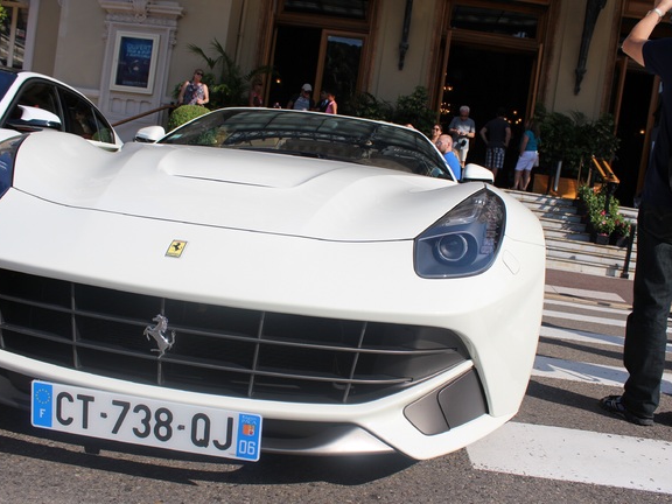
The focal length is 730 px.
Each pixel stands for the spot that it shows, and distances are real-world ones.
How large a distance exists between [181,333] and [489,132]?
13359 mm

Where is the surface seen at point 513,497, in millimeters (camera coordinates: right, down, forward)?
(570, 787, 2337)

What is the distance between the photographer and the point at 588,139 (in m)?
14.6

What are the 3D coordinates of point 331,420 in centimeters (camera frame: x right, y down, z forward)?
(-1, 45, 197)

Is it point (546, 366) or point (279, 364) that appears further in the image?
point (546, 366)

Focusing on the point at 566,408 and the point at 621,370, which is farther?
the point at 621,370

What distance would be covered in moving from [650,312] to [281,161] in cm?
169

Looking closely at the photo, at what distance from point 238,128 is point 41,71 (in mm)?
15695

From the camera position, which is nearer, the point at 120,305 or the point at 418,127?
the point at 120,305

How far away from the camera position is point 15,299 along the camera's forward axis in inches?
81.6

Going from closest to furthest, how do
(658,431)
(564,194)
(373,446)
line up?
(373,446), (658,431), (564,194)

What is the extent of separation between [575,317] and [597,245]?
581 centimetres

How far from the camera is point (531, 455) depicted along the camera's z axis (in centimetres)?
274

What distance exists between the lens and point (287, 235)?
2.20m

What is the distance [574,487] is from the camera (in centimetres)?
249

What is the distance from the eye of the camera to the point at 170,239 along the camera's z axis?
216cm

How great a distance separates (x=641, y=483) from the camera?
102 inches

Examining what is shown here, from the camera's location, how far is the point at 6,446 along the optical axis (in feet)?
7.51

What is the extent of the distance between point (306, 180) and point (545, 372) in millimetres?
2197

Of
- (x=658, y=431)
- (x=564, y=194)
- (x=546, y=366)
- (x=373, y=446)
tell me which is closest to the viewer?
(x=373, y=446)

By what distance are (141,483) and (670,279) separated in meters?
2.26

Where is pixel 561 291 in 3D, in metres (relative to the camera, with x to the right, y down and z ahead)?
(2.80, 0.49, 9.06)

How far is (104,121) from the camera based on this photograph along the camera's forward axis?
670 cm
